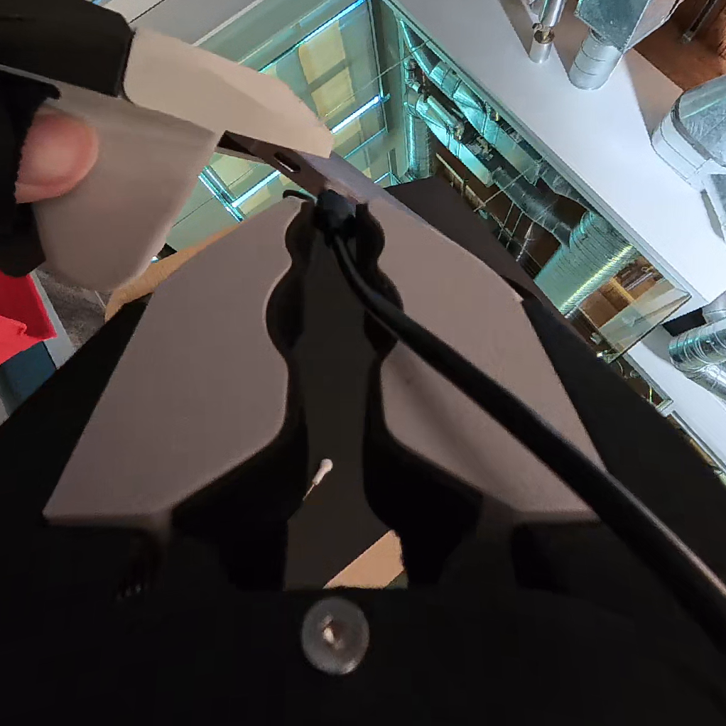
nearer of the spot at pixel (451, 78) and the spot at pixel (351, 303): spot at pixel (351, 303)
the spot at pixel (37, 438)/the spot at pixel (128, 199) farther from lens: spot at pixel (128, 199)
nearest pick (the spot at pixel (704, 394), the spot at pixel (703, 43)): spot at pixel (703, 43)
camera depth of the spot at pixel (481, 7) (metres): 3.0
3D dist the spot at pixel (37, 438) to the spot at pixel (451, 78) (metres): 4.3
